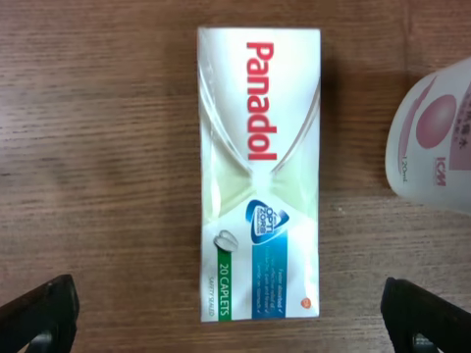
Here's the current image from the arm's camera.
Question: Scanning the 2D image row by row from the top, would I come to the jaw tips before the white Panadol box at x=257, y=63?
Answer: no

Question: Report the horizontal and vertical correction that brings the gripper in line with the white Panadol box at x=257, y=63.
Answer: right 0.007 metres; up 0.059 metres

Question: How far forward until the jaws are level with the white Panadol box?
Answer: 0.065 metres

